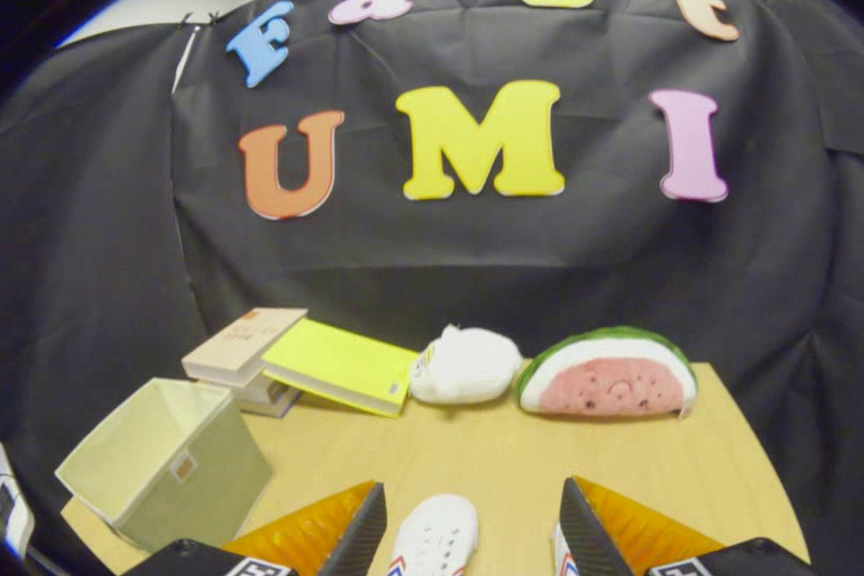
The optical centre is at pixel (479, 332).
(1) With axes x right, y down, z forward, give the vector in millimetres that goes from the camera to the yellow book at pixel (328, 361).
Solution: -264, 56, 606
(2) Find the small white plush toy in the camera frame (x right, y down, z forward) and report its coordinates in millimetres.
Solution: -21, 60, 576
